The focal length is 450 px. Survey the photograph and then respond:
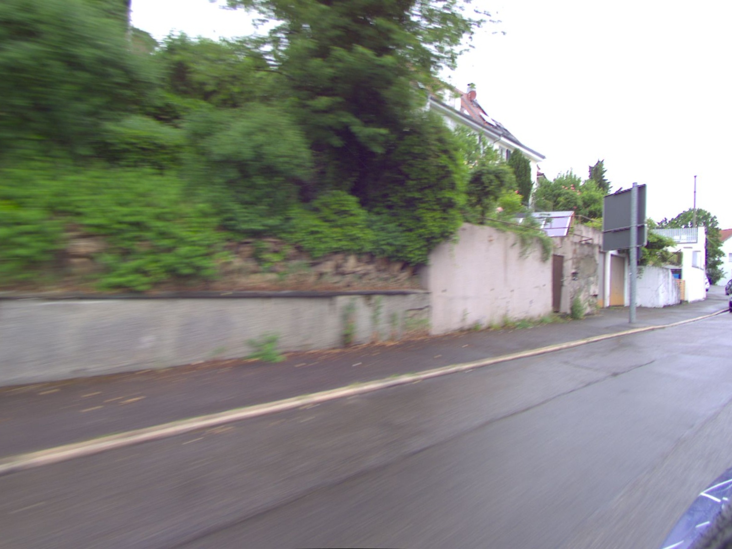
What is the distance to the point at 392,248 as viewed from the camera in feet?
32.0

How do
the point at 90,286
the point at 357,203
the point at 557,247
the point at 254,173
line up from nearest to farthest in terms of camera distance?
the point at 90,286 → the point at 254,173 → the point at 357,203 → the point at 557,247

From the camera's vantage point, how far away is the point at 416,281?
10434 mm

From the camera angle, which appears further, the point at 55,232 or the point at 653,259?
the point at 653,259

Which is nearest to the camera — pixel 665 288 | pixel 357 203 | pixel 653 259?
pixel 357 203

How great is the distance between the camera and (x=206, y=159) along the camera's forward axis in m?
7.52

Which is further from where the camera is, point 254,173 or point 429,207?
point 429,207

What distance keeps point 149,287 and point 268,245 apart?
81.3 inches

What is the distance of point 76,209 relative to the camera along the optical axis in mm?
5739

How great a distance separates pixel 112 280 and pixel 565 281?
13844mm

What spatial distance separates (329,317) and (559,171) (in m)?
35.5

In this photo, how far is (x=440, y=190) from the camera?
9813 mm

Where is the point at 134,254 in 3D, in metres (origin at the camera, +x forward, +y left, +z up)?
(6.22, 3.23, 0.27)

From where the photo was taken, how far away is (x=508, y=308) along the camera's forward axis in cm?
1258

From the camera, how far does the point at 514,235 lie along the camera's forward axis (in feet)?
42.3

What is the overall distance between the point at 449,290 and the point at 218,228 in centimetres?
577

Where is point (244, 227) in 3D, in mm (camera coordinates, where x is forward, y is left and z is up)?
(7276, 1968, 732)

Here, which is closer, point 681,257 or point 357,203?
point 357,203

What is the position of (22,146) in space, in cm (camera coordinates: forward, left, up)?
(568, 442, 158)

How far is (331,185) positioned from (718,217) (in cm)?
8868

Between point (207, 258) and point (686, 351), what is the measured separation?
9.66 m

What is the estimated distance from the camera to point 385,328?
9362 millimetres

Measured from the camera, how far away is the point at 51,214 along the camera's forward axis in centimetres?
564
